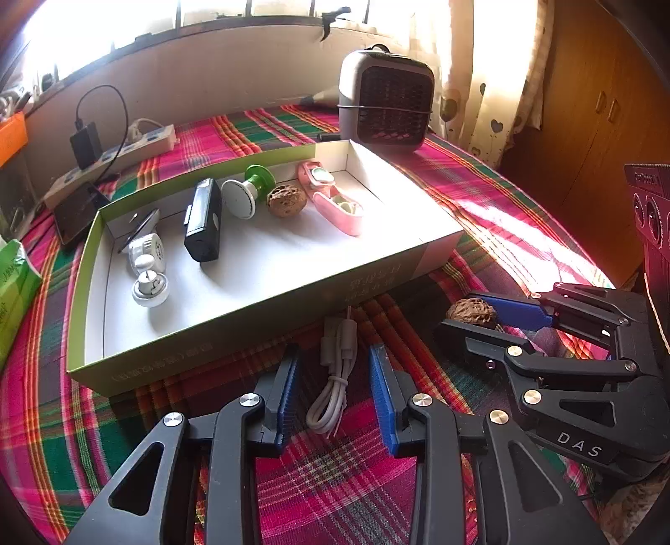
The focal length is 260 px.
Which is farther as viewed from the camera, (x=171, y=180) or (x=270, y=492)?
(x=171, y=180)

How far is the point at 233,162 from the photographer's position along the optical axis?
183 millimetres

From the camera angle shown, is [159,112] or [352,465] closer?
[352,465]

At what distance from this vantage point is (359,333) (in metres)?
0.138

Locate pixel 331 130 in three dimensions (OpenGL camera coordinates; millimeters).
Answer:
(-5, 233, -338)

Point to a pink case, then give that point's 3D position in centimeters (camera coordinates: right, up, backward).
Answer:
[335, 206], at (0.1, 5.6, -17.7)

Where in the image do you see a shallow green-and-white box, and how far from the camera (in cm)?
[251,348], 12.5 cm

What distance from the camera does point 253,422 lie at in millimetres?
71

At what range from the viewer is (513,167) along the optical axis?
28.63 inches

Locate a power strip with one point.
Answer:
[126, 147]

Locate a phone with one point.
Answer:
(78, 212)

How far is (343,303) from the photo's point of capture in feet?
0.451

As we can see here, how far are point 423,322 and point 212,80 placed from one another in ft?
1.796

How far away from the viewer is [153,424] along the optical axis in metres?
0.092

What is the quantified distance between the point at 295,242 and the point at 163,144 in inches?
11.42

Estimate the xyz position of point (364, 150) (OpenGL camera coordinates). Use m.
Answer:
(0.027, 0.121, -0.208)

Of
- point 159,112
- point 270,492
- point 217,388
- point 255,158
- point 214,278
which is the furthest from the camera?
point 159,112

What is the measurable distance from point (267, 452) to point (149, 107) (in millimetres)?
568

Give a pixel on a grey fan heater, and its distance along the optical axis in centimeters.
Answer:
(385, 109), 23.8 centimeters

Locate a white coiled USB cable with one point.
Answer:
[335, 377]

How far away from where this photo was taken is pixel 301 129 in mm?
336

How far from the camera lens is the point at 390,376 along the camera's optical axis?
9.2 centimetres

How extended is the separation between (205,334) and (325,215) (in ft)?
0.423
